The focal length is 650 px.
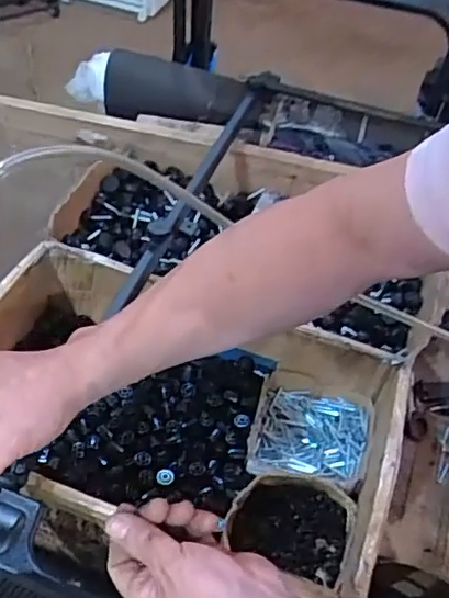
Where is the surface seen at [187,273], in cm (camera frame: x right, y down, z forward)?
(-2.7, -1.8, 46.4)

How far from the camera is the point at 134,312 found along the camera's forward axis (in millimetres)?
450

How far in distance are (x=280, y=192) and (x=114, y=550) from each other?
0.75 m

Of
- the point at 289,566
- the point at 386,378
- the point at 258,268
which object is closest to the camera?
the point at 258,268

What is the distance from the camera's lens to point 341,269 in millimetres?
481

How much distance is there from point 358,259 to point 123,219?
2.255 ft

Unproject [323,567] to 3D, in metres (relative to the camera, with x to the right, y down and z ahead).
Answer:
(0.112, 0.305, 0.726)

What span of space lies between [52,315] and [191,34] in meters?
0.61

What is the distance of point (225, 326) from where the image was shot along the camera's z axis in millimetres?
476

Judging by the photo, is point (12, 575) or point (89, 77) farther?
point (89, 77)

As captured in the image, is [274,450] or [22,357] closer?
[22,357]

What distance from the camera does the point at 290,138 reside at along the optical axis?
113.7cm

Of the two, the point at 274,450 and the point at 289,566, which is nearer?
the point at 289,566

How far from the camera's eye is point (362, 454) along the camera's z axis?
0.83 metres

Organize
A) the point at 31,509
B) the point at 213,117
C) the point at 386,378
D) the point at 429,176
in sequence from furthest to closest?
the point at 213,117
the point at 386,378
the point at 31,509
the point at 429,176

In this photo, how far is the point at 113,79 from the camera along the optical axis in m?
1.26

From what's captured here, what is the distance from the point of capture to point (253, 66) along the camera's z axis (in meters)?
2.46

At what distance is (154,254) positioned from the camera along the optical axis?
82.2 centimetres

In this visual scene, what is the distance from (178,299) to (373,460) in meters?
0.44

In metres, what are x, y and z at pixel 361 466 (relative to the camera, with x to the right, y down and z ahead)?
(0.171, 0.212, 0.819)

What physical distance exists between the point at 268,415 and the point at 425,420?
0.29 m

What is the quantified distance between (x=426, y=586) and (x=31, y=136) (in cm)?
97.9

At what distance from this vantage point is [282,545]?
756mm
